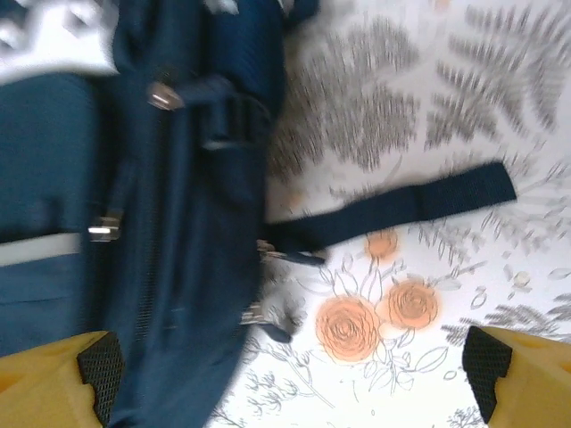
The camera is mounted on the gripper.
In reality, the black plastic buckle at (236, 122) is 3 cm wide.
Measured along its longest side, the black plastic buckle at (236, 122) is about 4 cm.
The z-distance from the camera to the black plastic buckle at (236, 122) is 17 cm.
